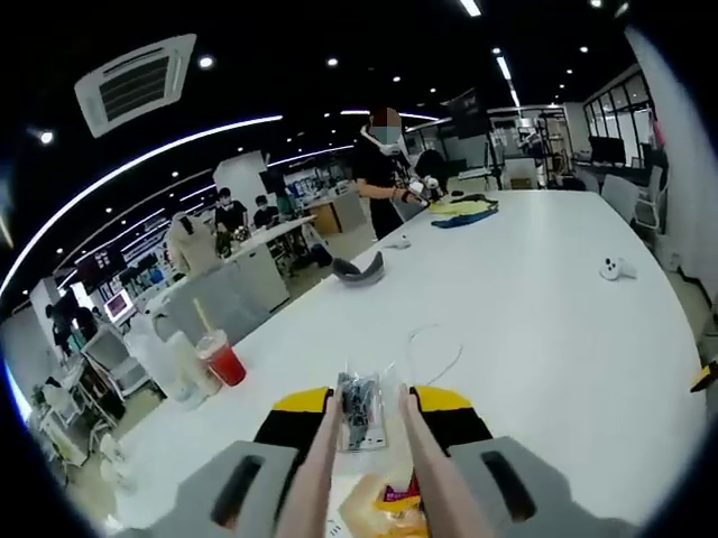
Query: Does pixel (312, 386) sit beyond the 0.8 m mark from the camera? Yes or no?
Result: no
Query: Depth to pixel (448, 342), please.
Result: approximately 0.427 m
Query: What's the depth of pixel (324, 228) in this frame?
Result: approximately 4.696 m
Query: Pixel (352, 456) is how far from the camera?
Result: approximately 0.263 m
